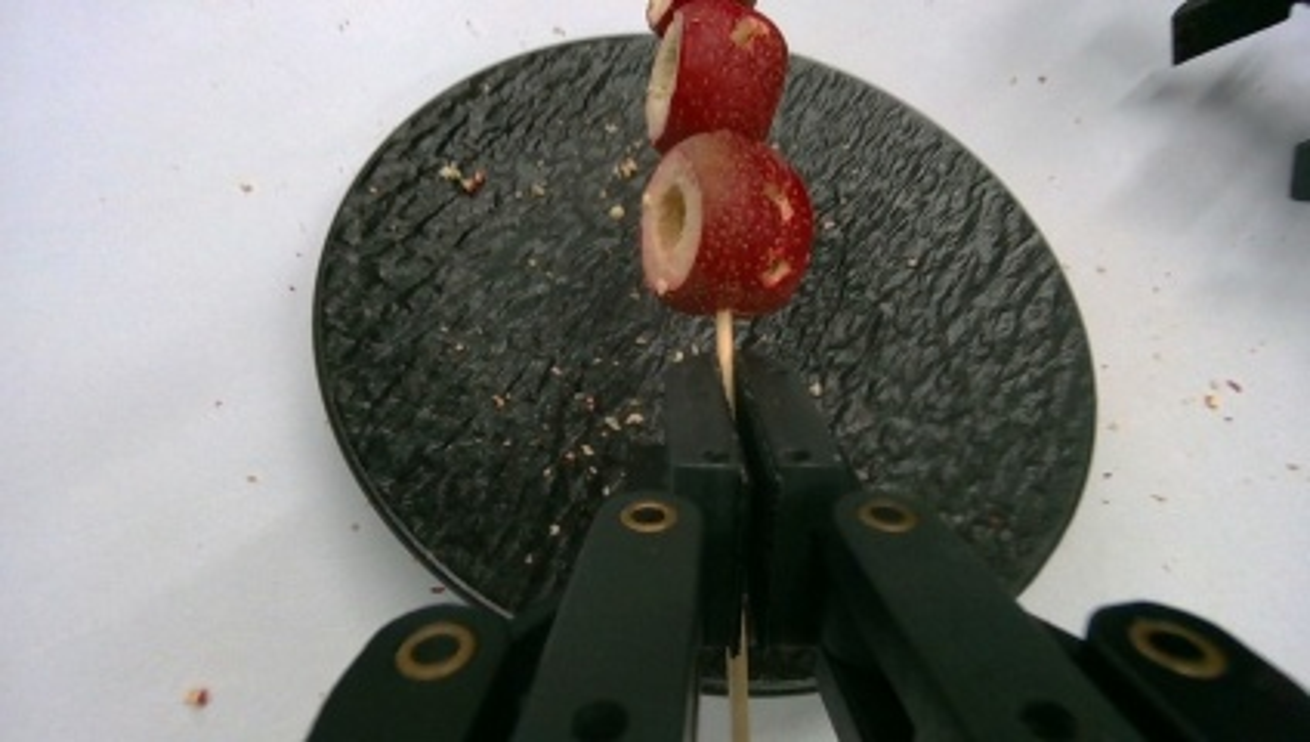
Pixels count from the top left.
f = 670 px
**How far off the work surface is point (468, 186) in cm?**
1.7 centimeters

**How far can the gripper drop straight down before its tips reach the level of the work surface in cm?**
6.6 centimeters

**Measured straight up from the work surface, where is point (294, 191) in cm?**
0.0 centimeters

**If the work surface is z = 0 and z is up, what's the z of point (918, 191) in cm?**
1.7 centimeters

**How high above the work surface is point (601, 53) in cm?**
2.1 centimeters

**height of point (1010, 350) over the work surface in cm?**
1.7 centimeters

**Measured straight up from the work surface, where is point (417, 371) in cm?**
1.7 centimeters

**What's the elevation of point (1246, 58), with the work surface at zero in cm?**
0.0 centimeters

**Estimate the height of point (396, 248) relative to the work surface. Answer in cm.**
1.9 centimeters

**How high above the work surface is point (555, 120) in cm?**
1.6 centimeters

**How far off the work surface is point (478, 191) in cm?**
1.5 centimeters

